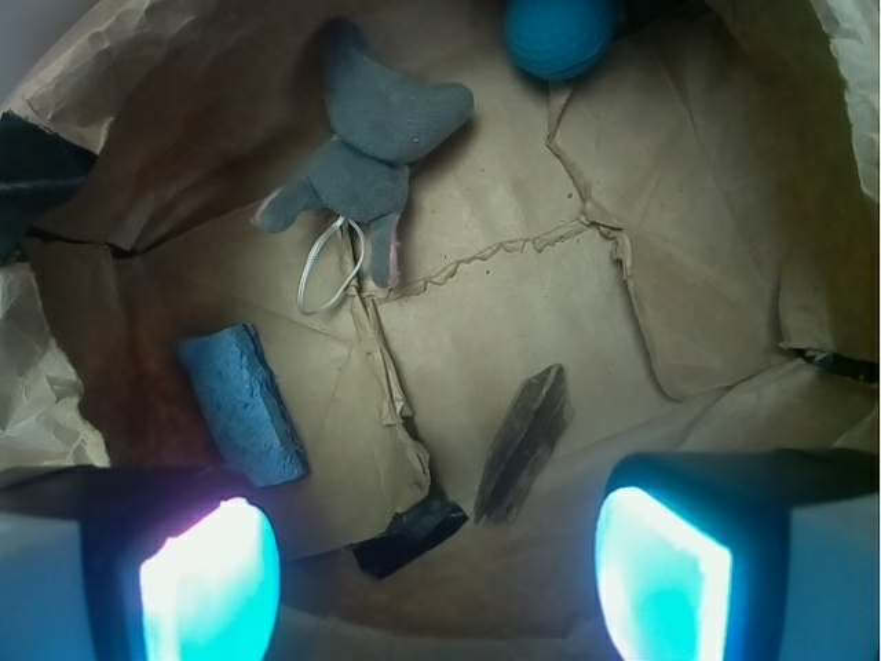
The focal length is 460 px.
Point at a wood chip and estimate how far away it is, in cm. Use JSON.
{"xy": [526, 444], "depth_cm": 19.0}
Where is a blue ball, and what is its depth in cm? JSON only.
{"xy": [556, 35], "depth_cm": 15.2}
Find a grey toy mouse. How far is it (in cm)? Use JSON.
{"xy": [365, 139], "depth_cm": 16.0}
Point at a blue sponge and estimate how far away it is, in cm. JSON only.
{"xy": [241, 400], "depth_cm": 18.1}
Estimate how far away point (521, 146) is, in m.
0.19
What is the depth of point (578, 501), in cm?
19.1
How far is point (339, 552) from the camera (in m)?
0.20
